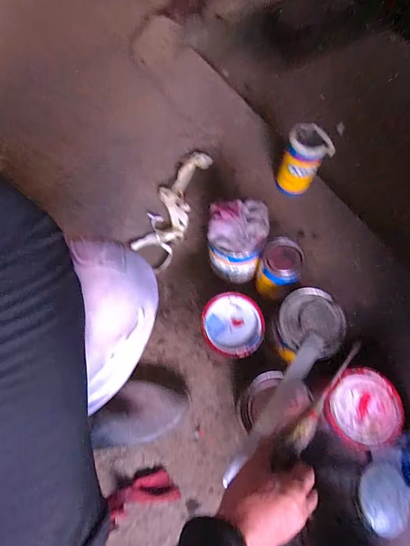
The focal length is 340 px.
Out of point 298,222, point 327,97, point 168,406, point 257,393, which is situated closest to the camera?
point 257,393

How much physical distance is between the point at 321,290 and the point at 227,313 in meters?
0.15

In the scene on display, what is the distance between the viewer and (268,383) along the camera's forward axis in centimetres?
49.0

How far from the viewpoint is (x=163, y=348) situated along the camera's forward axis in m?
0.65

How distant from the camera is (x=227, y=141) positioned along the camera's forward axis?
0.83 metres

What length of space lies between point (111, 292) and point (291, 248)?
38.0cm

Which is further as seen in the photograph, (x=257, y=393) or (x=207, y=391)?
(x=207, y=391)

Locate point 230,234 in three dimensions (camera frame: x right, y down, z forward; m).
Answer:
(0.043, -0.064, 0.564)

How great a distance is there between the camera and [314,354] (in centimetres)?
50.1

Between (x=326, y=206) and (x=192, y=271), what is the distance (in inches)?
12.52

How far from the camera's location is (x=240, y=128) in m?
0.84

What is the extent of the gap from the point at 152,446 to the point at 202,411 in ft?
0.34

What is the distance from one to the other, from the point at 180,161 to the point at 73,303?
619mm

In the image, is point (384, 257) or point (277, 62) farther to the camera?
point (277, 62)

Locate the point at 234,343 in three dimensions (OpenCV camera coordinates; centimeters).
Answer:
(4.7, 11.3, 53.8)

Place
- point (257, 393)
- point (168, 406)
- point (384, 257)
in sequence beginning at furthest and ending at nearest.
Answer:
1. point (384, 257)
2. point (168, 406)
3. point (257, 393)

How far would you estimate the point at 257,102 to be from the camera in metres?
1.10

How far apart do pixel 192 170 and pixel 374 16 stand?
669mm

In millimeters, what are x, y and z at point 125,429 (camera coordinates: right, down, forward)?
(-130, 256, 550)

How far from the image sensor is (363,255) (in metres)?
0.67

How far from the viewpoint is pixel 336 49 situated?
961 millimetres

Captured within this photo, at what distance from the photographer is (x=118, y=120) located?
34.88 inches

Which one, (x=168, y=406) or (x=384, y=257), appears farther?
(x=384, y=257)
